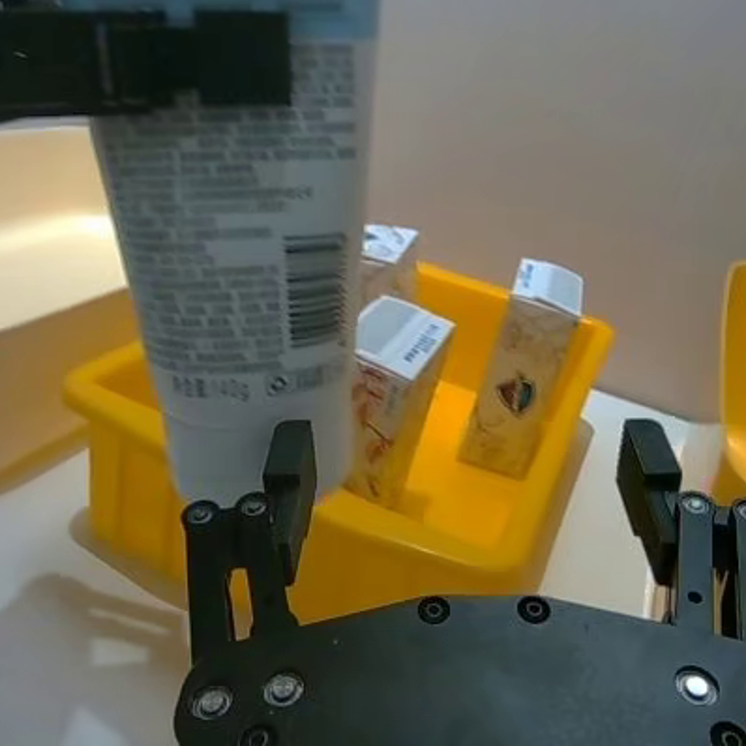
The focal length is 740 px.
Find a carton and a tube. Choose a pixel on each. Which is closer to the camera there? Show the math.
Carton: at (501, 441), depth: about 37.9 cm
Tube: at (238, 212), depth: about 15.7 cm
Comparison: 15.7 < 37.9
Answer: tube
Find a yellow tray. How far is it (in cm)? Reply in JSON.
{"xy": [368, 544], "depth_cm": 22.7}
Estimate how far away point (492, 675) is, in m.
0.111
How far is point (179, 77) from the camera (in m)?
0.141
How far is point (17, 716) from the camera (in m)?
0.227
